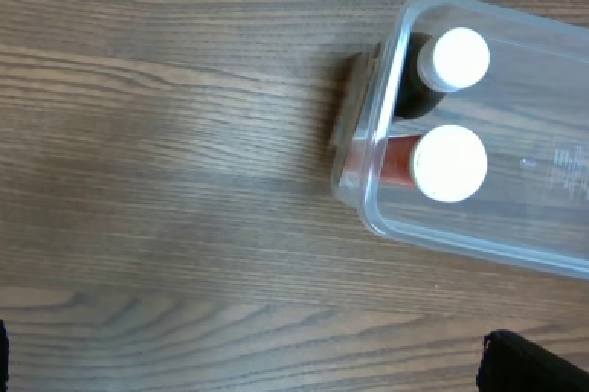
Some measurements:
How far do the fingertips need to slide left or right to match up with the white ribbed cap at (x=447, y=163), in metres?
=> right by 0.091 metres
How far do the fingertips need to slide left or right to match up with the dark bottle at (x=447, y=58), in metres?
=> right by 0.100 metres
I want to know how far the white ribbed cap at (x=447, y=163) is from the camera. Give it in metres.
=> around 0.217 metres
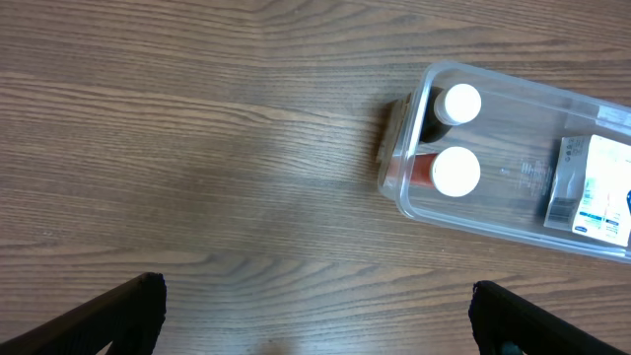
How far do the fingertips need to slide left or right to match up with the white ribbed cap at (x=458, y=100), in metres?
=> right by 0.107 metres
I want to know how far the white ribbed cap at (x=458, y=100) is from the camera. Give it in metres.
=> around 0.240 metres
